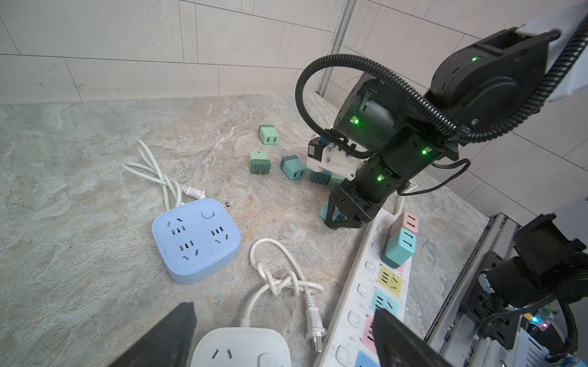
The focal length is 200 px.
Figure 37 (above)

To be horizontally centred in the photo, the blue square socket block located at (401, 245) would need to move left.
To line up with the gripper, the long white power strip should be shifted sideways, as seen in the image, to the left.
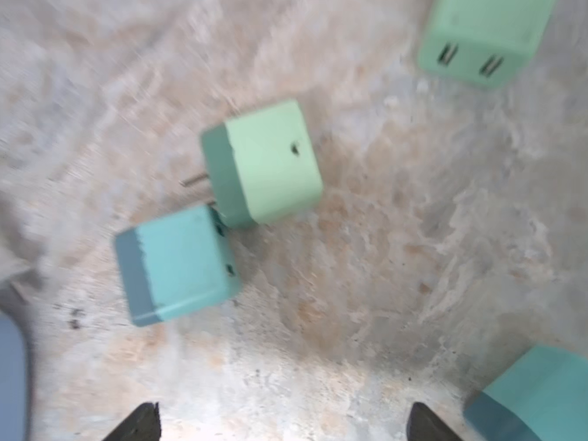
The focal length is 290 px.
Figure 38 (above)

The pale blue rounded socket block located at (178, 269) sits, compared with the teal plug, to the left in the photo.
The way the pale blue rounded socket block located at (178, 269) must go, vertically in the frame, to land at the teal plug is up.
